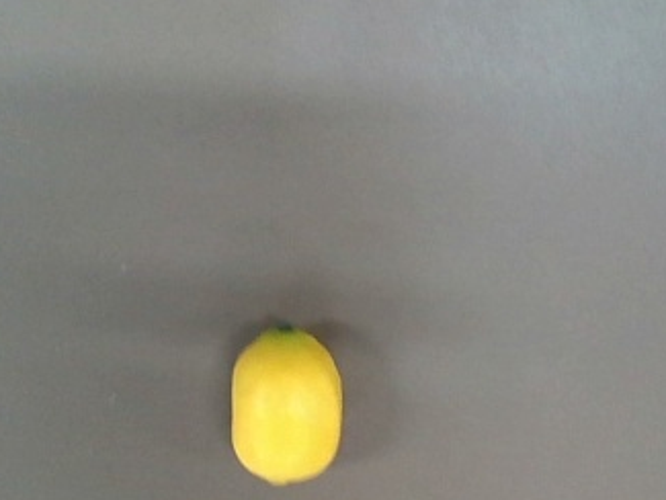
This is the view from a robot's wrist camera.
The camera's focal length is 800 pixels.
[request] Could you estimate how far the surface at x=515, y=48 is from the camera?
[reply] 42.2 centimetres.
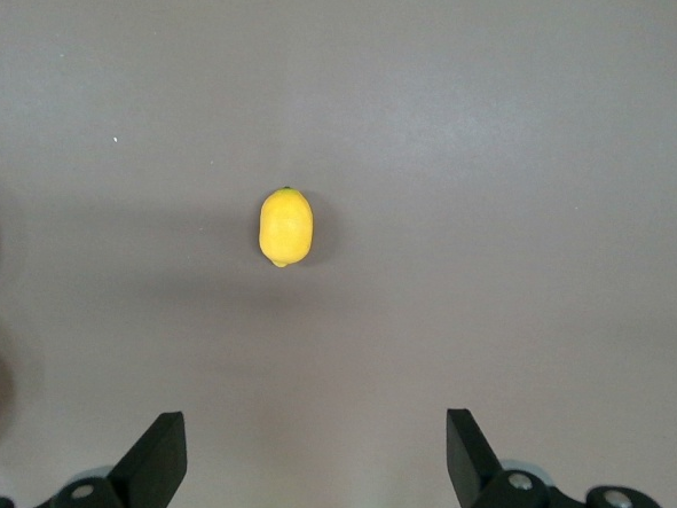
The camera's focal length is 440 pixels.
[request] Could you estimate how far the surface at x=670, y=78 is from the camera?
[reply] 49.8 centimetres.
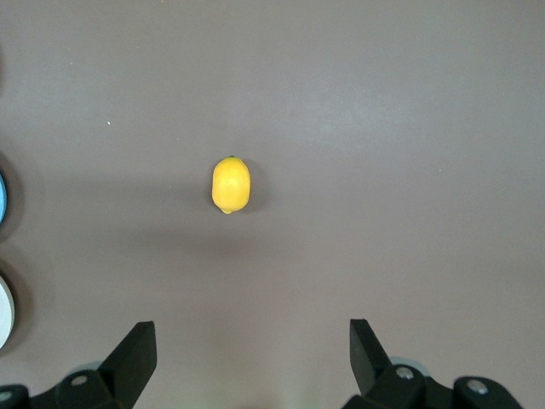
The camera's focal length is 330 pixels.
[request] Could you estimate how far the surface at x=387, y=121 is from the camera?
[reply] 54.2 centimetres.
